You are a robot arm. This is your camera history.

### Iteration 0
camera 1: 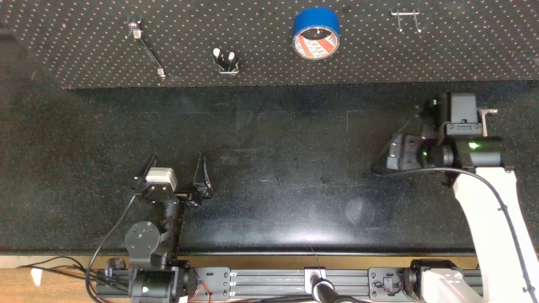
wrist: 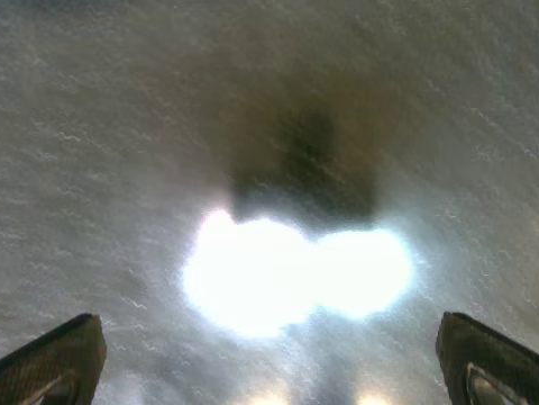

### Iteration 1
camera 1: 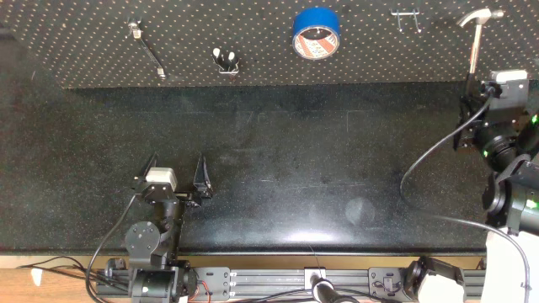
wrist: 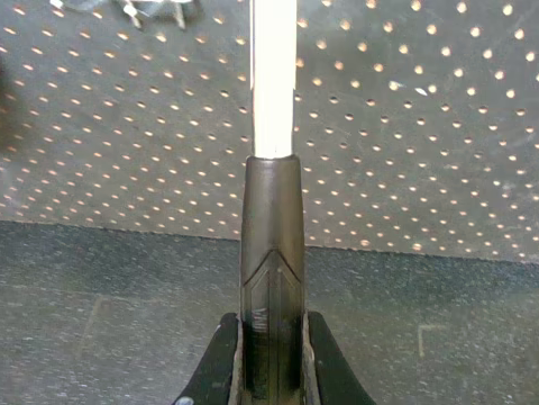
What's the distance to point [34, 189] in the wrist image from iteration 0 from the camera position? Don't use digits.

eight inches

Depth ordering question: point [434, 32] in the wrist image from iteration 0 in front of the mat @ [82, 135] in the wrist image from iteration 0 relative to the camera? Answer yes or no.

yes

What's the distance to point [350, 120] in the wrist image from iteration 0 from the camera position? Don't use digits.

seven inches

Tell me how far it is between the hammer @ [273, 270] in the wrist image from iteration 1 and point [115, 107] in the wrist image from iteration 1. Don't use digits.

nine inches

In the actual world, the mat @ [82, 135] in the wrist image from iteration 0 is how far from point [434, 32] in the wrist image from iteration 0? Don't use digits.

seven inches

